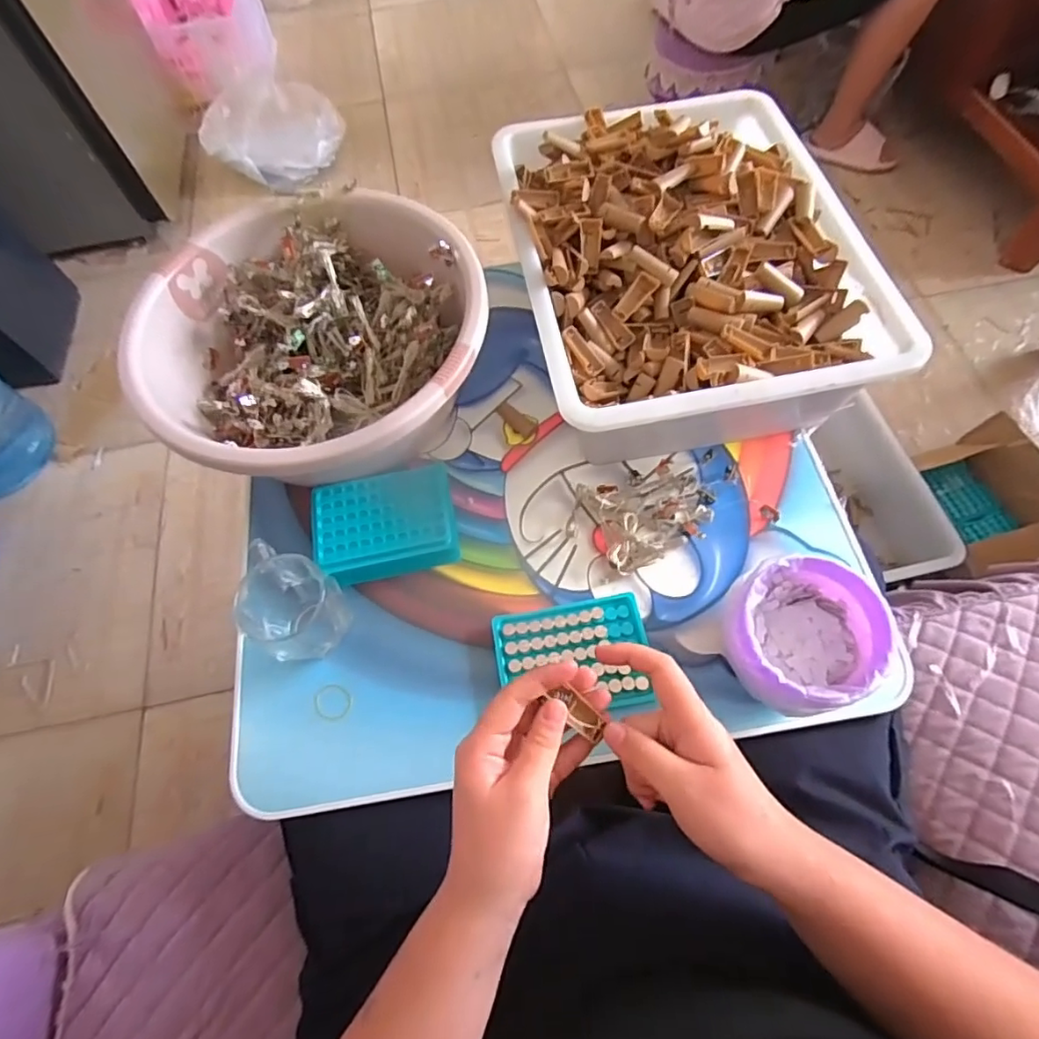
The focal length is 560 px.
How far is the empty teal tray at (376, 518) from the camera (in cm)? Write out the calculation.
Endpoints: (311, 541), (454, 511)
True size ≈ 14.0 cm
Size in pixels = √((454 - 311)² + (541 - 511)²) = 146 px
Depth = focal length · true size / size in pixels = 560 · 14.0 / 146 = 53.7 cm
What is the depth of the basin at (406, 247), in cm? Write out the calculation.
Endpoints: (120, 338), (484, 338)
True size ≈ 37.5 cm
Size in pixels = 484 - 120 = 364 px
Depth = focal length · true size / size in pixels = 560 · 37.5 / 364 = 57.7 cm
